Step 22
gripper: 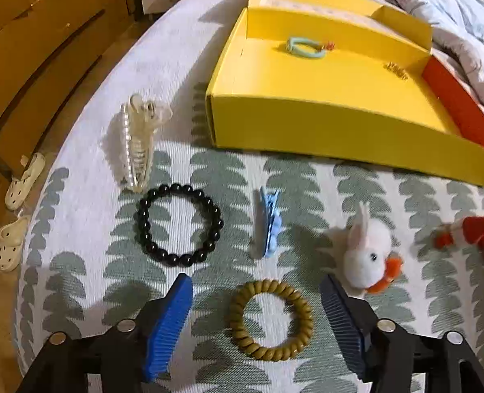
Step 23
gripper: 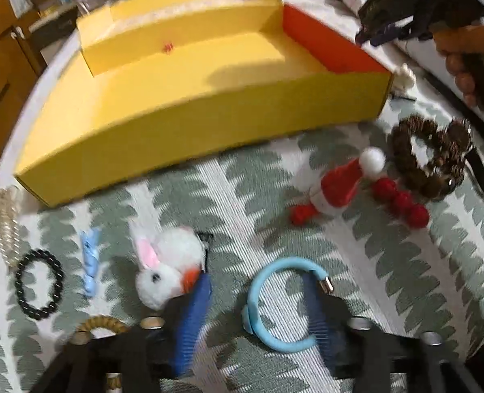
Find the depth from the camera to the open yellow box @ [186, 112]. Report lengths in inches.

The open yellow box @ [186, 112] is at a depth of 6.4 inches.

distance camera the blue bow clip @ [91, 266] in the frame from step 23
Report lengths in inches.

The camera sees the blue bow clip @ [91, 266] in the frame from step 23 at a depth of 6.3 inches.

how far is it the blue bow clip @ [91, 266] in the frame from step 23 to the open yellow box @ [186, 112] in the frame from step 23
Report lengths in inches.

The open yellow box @ [186, 112] in the frame from step 23 lies at a distance from the blue bow clip @ [91, 266] in the frame from step 23 of about 5.2 inches.

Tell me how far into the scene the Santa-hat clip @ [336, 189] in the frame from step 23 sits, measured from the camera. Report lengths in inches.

The distance from the camera to the Santa-hat clip @ [336, 189] in the frame from step 23 is 6.1 inches.

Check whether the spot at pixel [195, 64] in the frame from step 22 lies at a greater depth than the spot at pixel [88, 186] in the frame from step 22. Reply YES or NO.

YES

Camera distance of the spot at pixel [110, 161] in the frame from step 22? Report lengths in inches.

The distance from the camera to the spot at pixel [110, 161] in the frame from step 22 is 8.3 inches.

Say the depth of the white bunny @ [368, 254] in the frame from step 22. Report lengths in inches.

The camera sees the white bunny @ [368, 254] in the frame from step 22 at a depth of 5.5 inches.

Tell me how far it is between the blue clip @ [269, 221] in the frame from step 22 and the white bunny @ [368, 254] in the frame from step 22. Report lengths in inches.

A straight line from the blue clip @ [269, 221] in the frame from step 22 to the white bunny @ [368, 254] in the frame from step 22 would be 2.9 inches long.

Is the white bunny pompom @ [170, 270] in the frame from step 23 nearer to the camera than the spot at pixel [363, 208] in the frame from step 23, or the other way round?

Between the white bunny pompom @ [170, 270] in the frame from step 23 and the spot at pixel [363, 208] in the frame from step 23, the nearer to the camera turns out to be the white bunny pompom @ [170, 270] in the frame from step 23.

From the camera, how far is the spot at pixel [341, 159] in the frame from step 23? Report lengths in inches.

Seen from the camera, the spot at pixel [341, 159] in the frame from step 23 lies at a depth of 7.6 inches.

